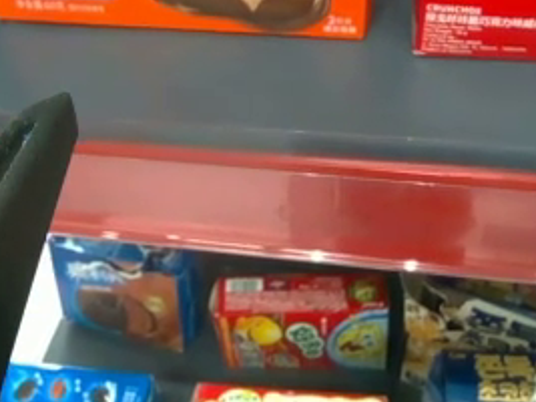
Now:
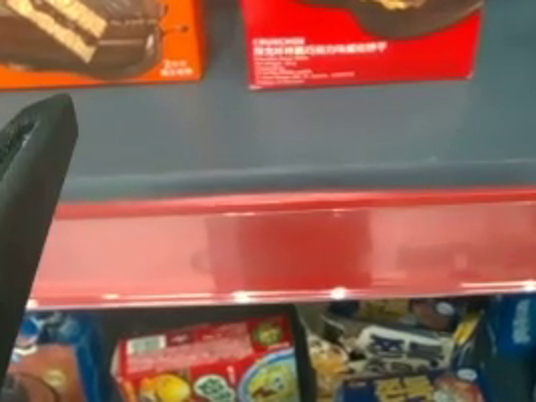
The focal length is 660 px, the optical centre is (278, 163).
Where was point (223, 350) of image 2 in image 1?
[319, 301]
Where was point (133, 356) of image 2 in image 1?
[231, 295]
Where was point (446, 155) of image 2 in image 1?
out of view
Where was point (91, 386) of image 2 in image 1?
[187, 316]
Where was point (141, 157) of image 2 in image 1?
[304, 113]
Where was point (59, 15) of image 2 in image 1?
out of view
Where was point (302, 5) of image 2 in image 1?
out of view
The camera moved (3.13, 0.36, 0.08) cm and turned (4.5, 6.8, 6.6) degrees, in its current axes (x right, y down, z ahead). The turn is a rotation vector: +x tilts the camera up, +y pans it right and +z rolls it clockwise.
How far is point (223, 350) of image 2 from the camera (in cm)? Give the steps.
Same point in image 1: (319, 301)
Lens distortion: small
With the camera's turn undone = (319, 301) rotated by (-4.5, -6.8, -6.6) degrees = (260, 355)
Shift in x = 260 - 223 = 37 px
Pixels from centre = 260 - 278 = -18 px
Depth = (focal length * move right - pixels from centre * move ahead) / shift = (660 * 3.13 - (-18) * 0.08) / 37 = (2065.8 - (-1.44)) / 37 = 2067.24 / 37 = 55.9 cm
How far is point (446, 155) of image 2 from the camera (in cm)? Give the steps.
Same point in image 1: out of view, so can't triangulate
Estimated depth ~ 24.3 cm
